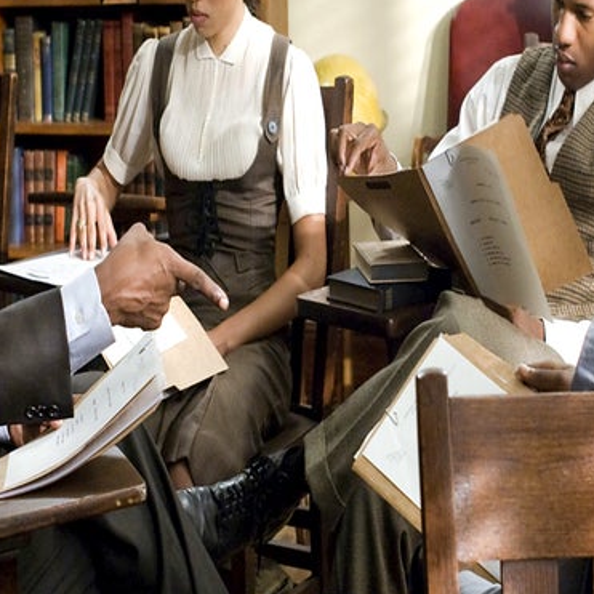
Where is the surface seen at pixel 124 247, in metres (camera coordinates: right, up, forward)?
(-0.22, 0.06, 2.03)

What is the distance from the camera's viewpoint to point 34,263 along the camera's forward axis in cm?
271

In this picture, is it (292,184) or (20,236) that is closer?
(292,184)

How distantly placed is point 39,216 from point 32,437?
286cm

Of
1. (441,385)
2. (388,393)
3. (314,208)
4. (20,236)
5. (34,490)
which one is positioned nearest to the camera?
(441,385)

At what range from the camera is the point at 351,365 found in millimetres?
4402

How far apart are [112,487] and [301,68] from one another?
1563 mm

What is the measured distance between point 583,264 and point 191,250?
84cm

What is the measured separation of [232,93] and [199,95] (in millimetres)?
76

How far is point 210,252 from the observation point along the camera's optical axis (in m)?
3.02

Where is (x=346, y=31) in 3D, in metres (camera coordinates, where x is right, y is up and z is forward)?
(0.15, 0.80, 4.82)

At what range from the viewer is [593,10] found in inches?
108

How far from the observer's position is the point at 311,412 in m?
2.83

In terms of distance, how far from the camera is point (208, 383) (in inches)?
106

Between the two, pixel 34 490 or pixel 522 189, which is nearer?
pixel 34 490

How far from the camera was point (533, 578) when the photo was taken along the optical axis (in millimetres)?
1192

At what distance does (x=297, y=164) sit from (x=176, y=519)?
105cm

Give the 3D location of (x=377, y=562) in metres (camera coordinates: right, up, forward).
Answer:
(0.12, -0.40, 2.43)

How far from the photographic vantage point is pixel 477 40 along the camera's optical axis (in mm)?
4577

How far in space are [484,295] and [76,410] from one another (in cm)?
87

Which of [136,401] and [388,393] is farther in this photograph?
[388,393]

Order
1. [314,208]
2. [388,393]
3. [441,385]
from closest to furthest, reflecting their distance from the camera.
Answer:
[441,385], [388,393], [314,208]

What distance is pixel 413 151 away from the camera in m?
4.68
